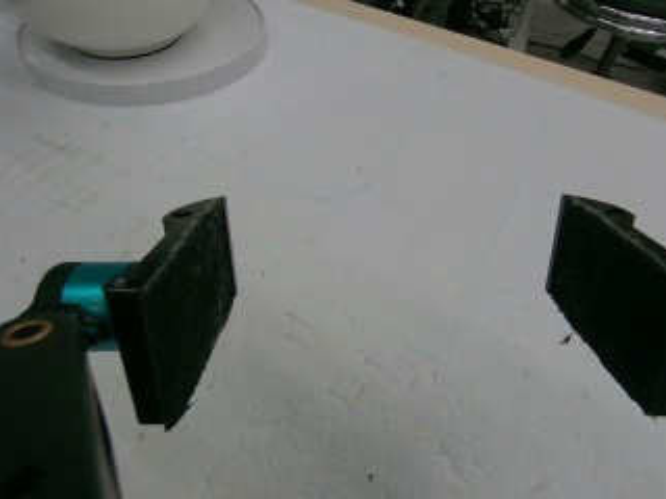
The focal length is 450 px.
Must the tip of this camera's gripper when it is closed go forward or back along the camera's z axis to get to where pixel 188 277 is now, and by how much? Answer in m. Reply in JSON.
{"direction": "back", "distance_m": 0.022}

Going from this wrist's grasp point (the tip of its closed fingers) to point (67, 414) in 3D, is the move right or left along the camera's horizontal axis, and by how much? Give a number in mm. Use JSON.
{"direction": "left", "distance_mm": 46}

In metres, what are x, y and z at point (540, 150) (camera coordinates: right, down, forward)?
(0.127, -0.061, 0.271)

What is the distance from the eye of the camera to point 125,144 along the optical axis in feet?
0.868

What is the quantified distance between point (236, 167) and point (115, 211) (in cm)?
6.5

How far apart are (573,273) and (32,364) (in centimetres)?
10.3

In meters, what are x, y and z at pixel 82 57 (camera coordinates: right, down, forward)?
(-0.163, -0.125, 0.300)

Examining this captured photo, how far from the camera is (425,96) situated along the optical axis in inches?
12.01

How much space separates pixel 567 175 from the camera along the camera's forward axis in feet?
0.842

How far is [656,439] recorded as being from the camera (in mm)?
162

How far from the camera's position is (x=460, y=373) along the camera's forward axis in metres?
0.178

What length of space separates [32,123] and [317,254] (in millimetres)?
196

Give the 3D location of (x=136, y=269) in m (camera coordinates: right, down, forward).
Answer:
(-0.034, 0.003, 0.081)

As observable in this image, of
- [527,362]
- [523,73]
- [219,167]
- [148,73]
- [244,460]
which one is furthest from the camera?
[523,73]

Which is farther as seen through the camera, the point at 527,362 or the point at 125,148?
the point at 125,148

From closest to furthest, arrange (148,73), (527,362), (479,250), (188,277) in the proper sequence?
(188,277) < (527,362) < (479,250) < (148,73)

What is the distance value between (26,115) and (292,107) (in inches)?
6.28

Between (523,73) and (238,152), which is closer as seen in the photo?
(238,152)

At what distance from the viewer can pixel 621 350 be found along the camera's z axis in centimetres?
8.5

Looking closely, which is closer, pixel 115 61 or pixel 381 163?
pixel 381 163

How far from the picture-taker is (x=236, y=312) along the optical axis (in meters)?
0.194

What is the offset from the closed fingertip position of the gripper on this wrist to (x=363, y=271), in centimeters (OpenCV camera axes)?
(0.0, 0.4, 9.8)

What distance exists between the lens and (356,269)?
211mm

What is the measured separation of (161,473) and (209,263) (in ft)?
0.311

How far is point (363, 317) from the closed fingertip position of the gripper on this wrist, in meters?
0.085

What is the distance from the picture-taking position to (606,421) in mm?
166

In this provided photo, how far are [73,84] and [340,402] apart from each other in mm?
254
